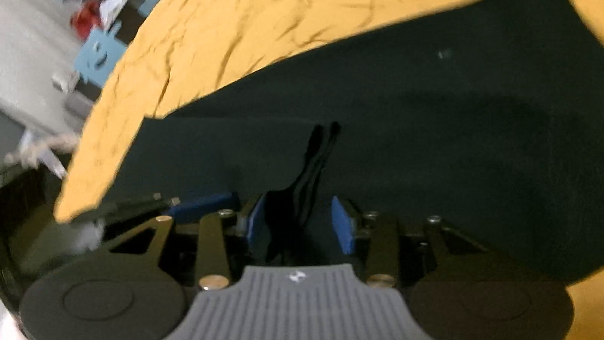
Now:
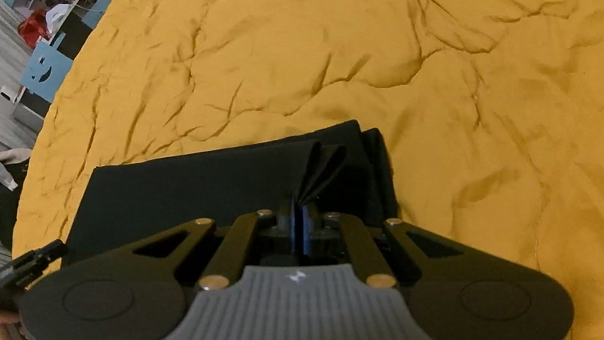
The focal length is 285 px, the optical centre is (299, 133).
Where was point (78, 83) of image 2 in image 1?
[144, 49]
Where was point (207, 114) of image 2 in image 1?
[339, 15]
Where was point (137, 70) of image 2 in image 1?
[224, 13]
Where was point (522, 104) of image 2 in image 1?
out of view
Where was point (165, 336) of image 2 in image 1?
on the gripper
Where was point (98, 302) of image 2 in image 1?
on the gripper
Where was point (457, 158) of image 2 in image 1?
out of view
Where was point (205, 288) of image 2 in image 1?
on the gripper
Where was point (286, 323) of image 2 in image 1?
on the gripper
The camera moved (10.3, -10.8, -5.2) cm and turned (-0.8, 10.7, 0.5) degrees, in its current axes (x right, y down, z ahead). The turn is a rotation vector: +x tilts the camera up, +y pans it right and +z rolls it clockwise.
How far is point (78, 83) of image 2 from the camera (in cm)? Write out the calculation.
Same point in image 1: (144, 49)
Lens distortion: too large to triangulate
Depth: about 72.4 cm
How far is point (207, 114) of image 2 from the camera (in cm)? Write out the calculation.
Same point in image 1: (339, 15)
Lens distortion: too large to triangulate
Depth: about 34.1 cm
